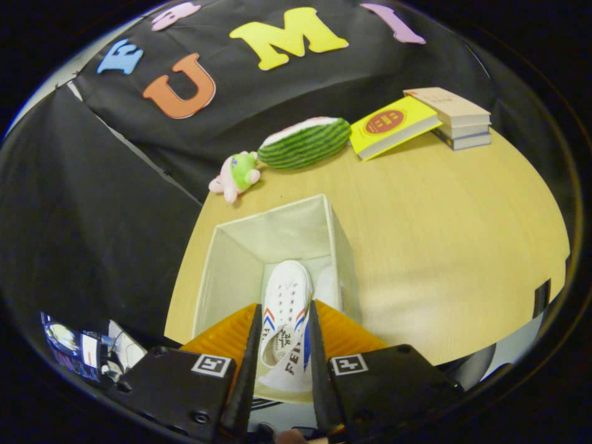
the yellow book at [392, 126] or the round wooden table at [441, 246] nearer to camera round wooden table
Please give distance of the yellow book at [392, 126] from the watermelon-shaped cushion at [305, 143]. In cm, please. 25.0
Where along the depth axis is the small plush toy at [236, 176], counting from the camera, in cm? 59.2
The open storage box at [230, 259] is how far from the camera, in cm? 31.9
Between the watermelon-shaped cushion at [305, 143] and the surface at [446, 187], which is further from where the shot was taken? watermelon-shaped cushion at [305, 143]
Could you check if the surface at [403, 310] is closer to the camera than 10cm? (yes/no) No.
